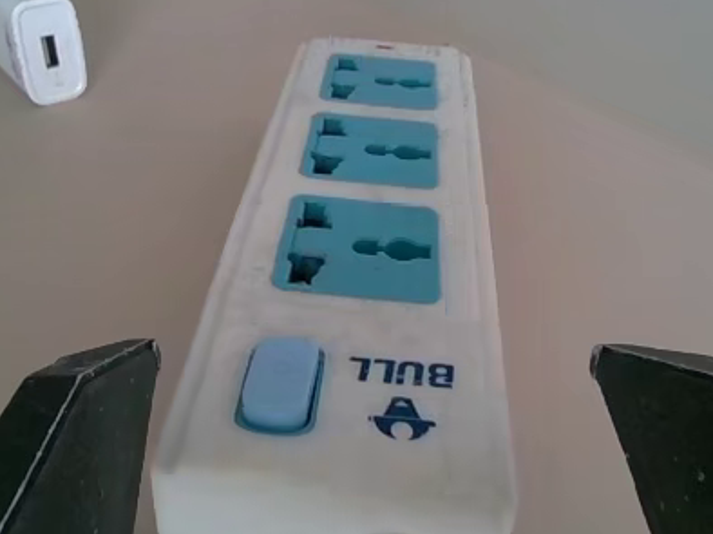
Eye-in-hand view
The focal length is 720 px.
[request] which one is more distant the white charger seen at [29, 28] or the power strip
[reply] I'd go with the white charger.
